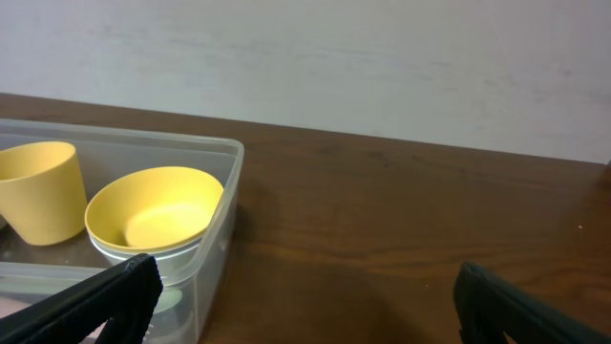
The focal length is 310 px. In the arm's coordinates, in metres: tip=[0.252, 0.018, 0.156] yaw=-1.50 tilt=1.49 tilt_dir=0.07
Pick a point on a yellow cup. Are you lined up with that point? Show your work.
Yellow cup: at (39, 191)
Where the gripper would land if it went straight down: below the image
Offset right in the image ≈ -0.232 m
Offset up in the image ≈ 0.163 m
Image right, in the arm's axes = (cos(yaw), sin(yaw)) = (cos(-1.50), sin(-1.50)) = (0.071, -0.997)
Image up, in the arm's axes = (-sin(yaw), cos(yaw)) = (0.997, 0.071)
Move = offset right · image right + offset up · image up = -0.232 · (0.071, -0.997) + 0.163 · (0.997, 0.071) = (0.146, 0.243) m
New position = tip + move = (0.252, 0.018) + (0.146, 0.243) = (0.398, 0.261) m
Length of the move = √(0.146² + 0.243²) = 0.283 m
Lined up (within 0.02 m)? 0.283 ≥ 0.02, so no
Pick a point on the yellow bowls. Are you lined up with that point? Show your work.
Yellow bowls: at (152, 215)
Where the gripper would land if it went straight down: below the image
Offset right in the image ≈ -0.158 m
Offset up in the image ≈ 0.201 m
Image right, in the arm's axes = (cos(yaw), sin(yaw)) = (cos(-1.50), sin(-1.50)) = (0.071, -0.997)
Image up, in the arm's axes = (-sin(yaw), cos(yaw)) = (0.997, 0.071)
Move = offset right · image right + offset up · image up = -0.158 · (0.071, -0.997) + 0.201 · (0.997, 0.071) = (0.189, 0.172) m
New position = tip + move = (0.252, 0.018) + (0.189, 0.172) = (0.441, 0.190) m
Length of the move = √(0.189² + 0.172²) = 0.256 m
Lined up (within 0.02 m)? 0.256 ≥ 0.02, so no
